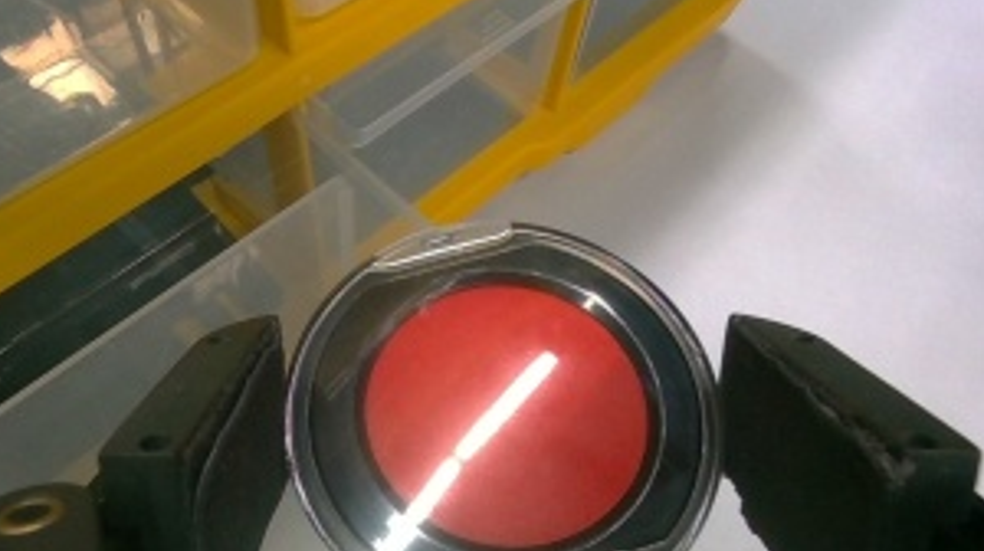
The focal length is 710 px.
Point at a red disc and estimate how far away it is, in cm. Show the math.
Location: (506, 418)
Edges: (365, 418), (647, 418)
Size in the image = 647 − 365 = 282 px
Real size ≈ 3.5 cm
Depth = focal length × real size / size in the image = 710 × 3.5 / 282 = 8.8 cm
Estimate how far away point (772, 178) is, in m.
0.308
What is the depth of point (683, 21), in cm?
31.8
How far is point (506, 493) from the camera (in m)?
0.084
